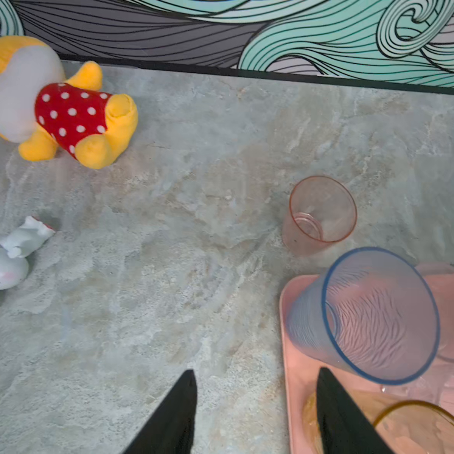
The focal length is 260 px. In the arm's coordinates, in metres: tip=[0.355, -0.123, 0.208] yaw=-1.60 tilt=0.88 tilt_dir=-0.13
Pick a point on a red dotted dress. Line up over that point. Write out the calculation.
Red dotted dress: pixel (69, 108)
Where the gripper would land: (233, 361)
Error right in the picture ≈ -0.195 m
Error up in the picture ≈ 0.247 m
Picture right, in the arm's axes = (cos(yaw), sin(yaw)) = (cos(-1.60), sin(-1.60)) = (-0.029, -1.000)
Picture up, in the arm's axes = (-sin(yaw), cos(yaw)) = (1.000, -0.029)
Move = error right * picture right + error up * picture up = -0.195 * (-0.029, -1.000) + 0.247 * (1.000, -0.029) = (0.253, 0.188) m
Goal = tip + move = (0.355, -0.123) + (0.253, 0.188) = (0.608, 0.065) m
Distance to move = sqrt(0.253^2 + 0.188^2) = 0.315 m
Lined up already (within 0.02 m)? 0.315 >= 0.02, so no
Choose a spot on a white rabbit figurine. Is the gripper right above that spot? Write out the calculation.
White rabbit figurine: pixel (1, 267)
Where the gripper would land: (233, 361)
Error right in the picture ≈ -0.232 m
Error up in the picture ≈ 0.082 m
Picture right, in the arm's axes = (cos(yaw), sin(yaw)) = (cos(-1.60), sin(-1.60)) = (-0.029, -1.000)
Picture up, in the arm's axes = (-sin(yaw), cos(yaw)) = (1.000, -0.029)
Move = error right * picture right + error up * picture up = -0.232 * (-0.029, -1.000) + 0.082 * (1.000, -0.029) = (0.089, 0.230) m
Goal = tip + move = (0.355, -0.123) + (0.089, 0.230) = (0.444, 0.107) m
Distance to move = sqrt(0.089^2 + 0.230^2) = 0.247 m
Lined up (within 0.02 m)? 0.247 >= 0.02, so no
